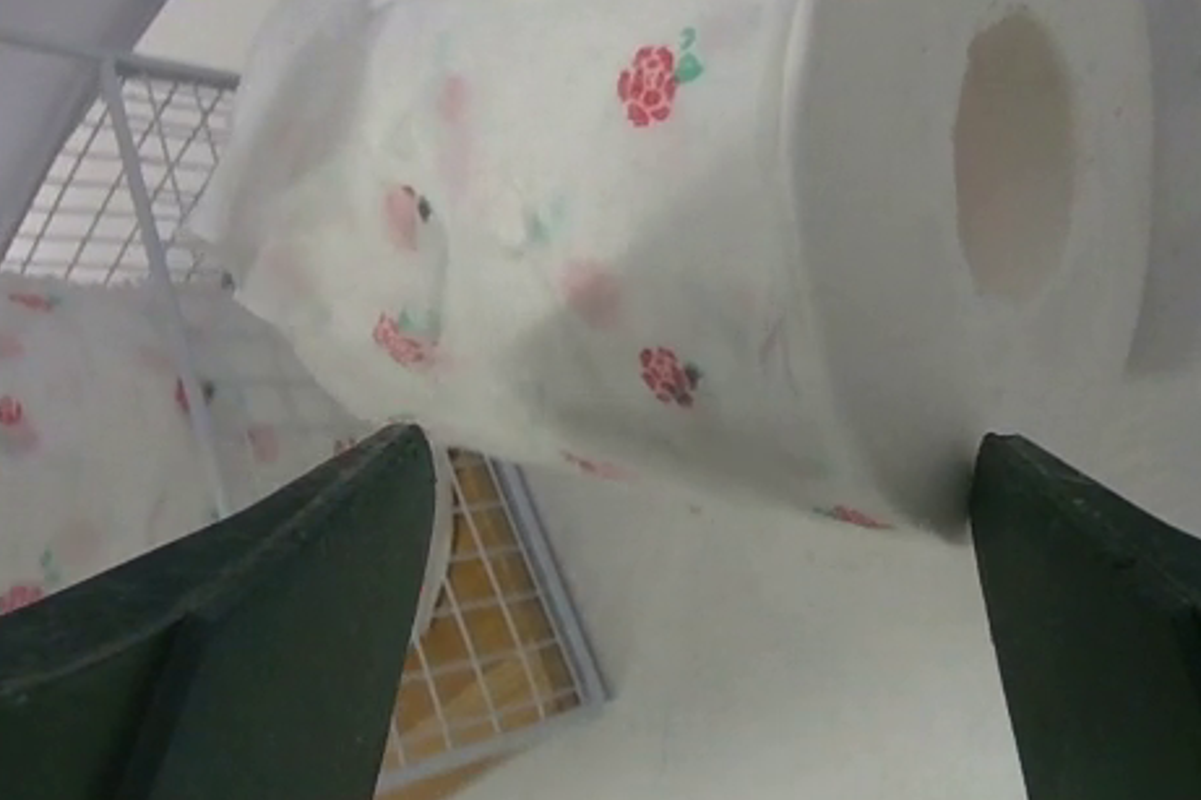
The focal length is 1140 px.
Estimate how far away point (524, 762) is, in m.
0.303
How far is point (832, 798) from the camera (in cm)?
23.9
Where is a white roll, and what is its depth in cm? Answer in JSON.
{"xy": [673, 204], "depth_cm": 12.6}
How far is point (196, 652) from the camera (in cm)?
8.2
